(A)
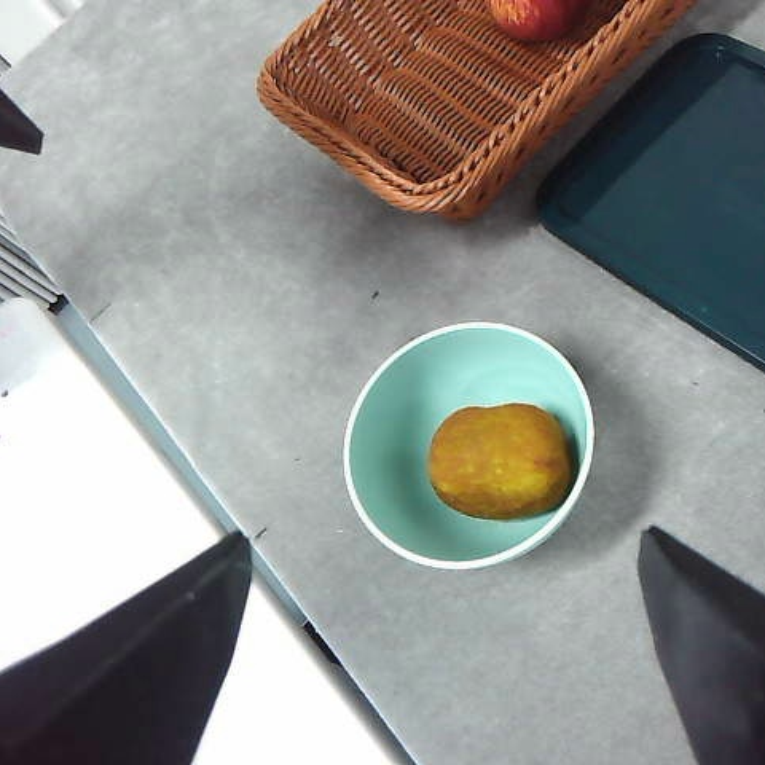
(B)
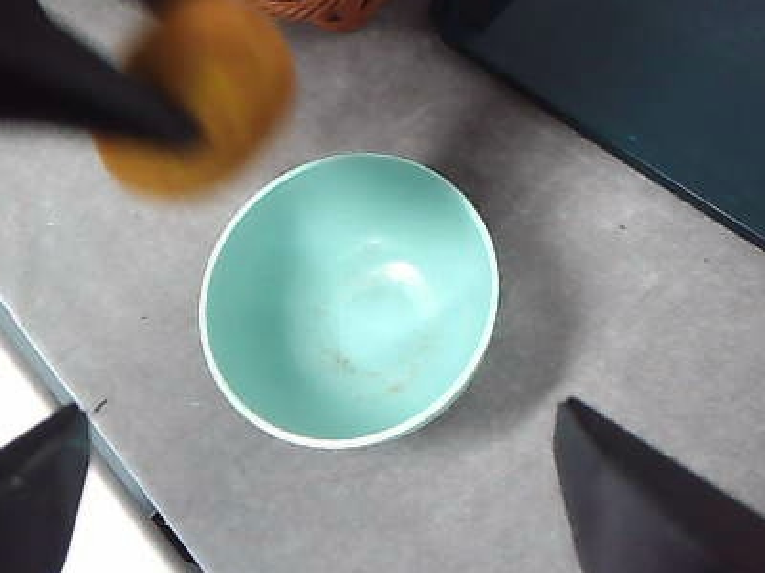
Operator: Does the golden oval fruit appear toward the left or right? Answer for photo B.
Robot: left
